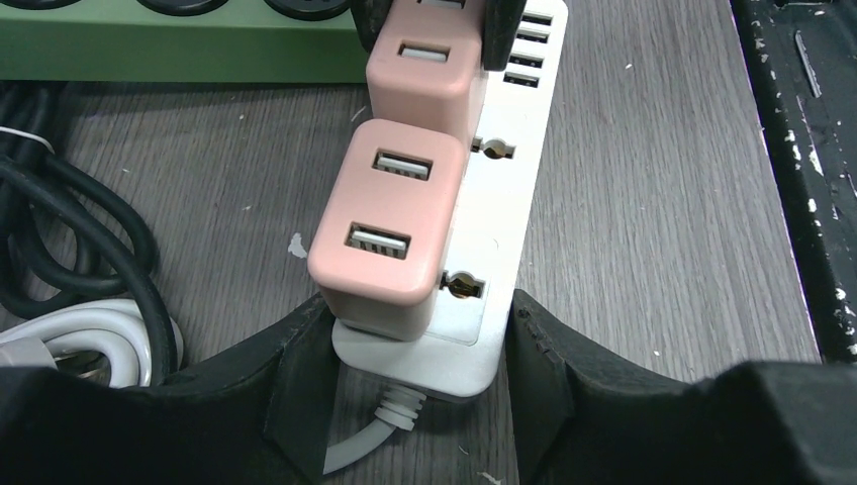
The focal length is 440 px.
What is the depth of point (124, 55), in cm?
15.9
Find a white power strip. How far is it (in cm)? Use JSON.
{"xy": [445, 364], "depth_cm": 12.0}
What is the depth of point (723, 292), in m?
0.161
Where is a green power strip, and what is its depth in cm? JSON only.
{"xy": [96, 39], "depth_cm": 15.2}
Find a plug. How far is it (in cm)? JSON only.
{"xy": [382, 234], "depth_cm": 8.8}
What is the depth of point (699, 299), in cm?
16.0
